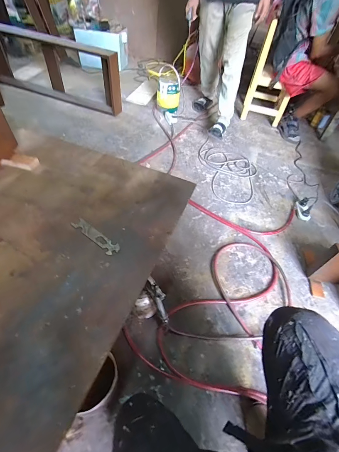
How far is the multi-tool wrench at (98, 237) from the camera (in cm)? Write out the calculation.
Opposite edges: (72, 222), (116, 253)
True size across the view ≈ 12.5 cm
Apparent size = √((116 − 72)² + (253 − 222)²) = 54 px
Focal length ≈ 240 px
Depth = focal length × true size / apparent size = 240 × 12.5 / 54 = 55.6 cm
